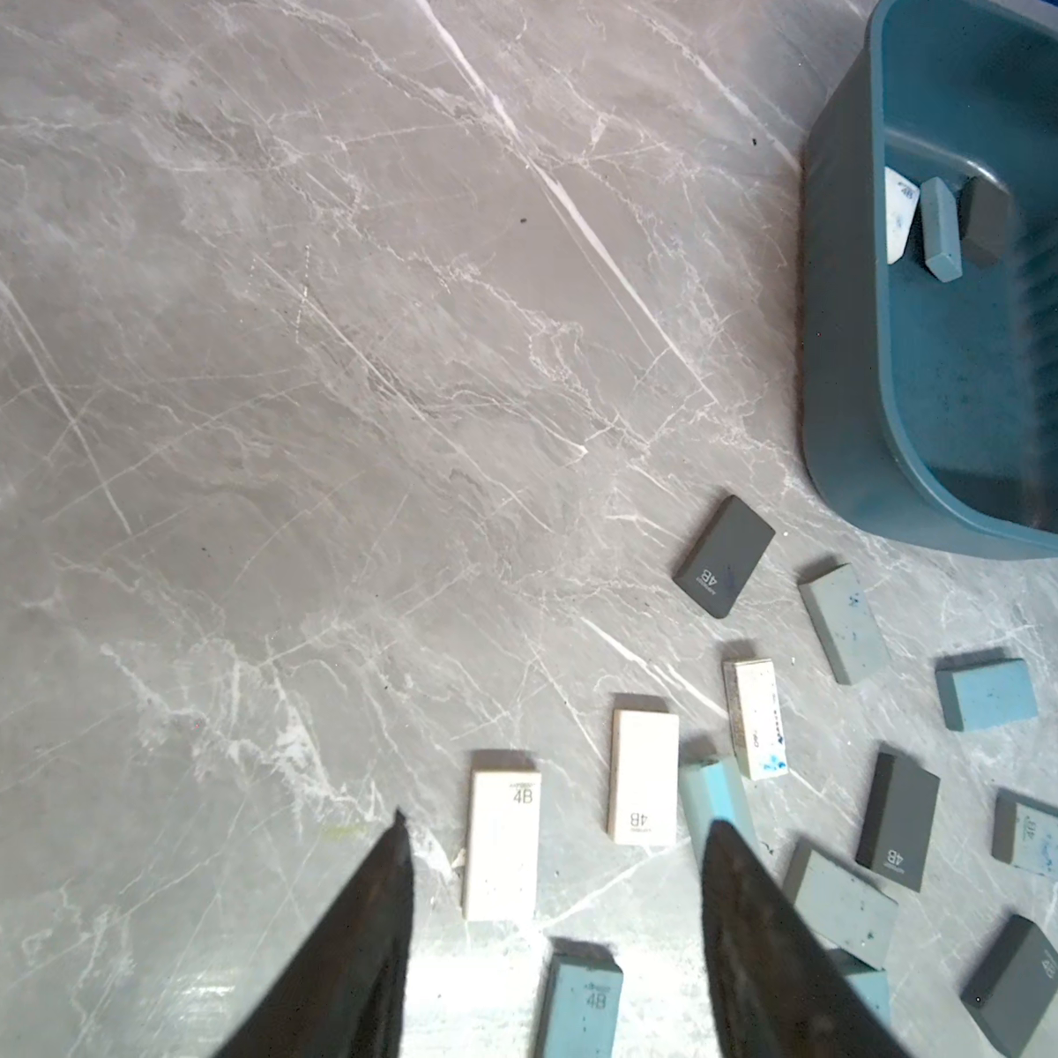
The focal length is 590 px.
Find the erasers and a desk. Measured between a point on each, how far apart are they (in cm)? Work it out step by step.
Erasers: pixel (502, 844), depth ≈ 20.6 cm
Desk: pixel (195, 367), depth ≈ 22.0 cm
Offset across the image ≈ 19.6 cm
Depth offset = 22.0 - 20.6 = 1.4 cm
Total distance = sqrt(offset across the image^2 + depth offset^2) = sqrt(19.6^2 + 1.4^2) = 19.6 cm
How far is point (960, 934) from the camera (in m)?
0.25
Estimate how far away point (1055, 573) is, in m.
0.30
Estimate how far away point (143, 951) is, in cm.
18.3
